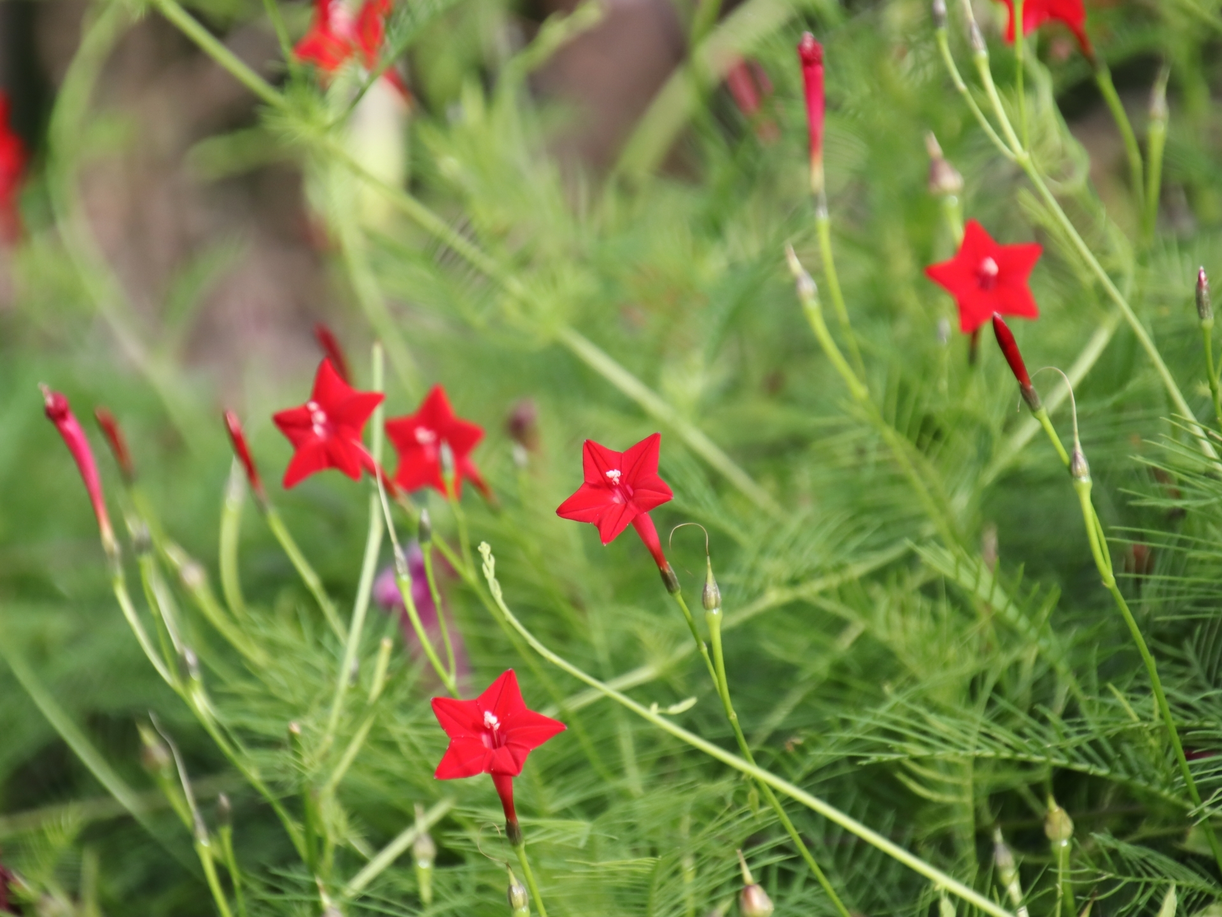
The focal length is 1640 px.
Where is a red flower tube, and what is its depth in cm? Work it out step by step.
Location: (492, 740)
Opposite edges: (488, 686), (513, 845)
Size in the image = √((513 - 488)² + (845 - 686)²) = 161 px
Physical size ≈ 2.4 cm
Depth = focal length × physical size / size in the image = 1640 × 2.4 / 161 = 24.4 cm
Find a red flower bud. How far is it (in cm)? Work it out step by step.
Location: (82, 462)
Opposite edges: (46, 386), (118, 557)
Size in the image = √((118 - 46)² + (557 - 386)²) = 186 px
Physical size ≈ 3.2 cm
Depth = focal length × physical size / size in the image = 1640 × 3.2 / 186 = 28.2 cm
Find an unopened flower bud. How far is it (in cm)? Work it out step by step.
Location: (423, 860)
Opposite edges: (418, 805), (427, 906)
Size in the image = √((427 - 418)² + (906 - 805)²) = 101 px
Physical size ≈ 1.7 cm
Depth = focal length × physical size / size in the image = 1640 × 1.7 / 101 = 27.6 cm
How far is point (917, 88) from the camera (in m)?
0.400
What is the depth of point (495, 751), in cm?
24.3
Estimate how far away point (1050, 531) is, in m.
0.332
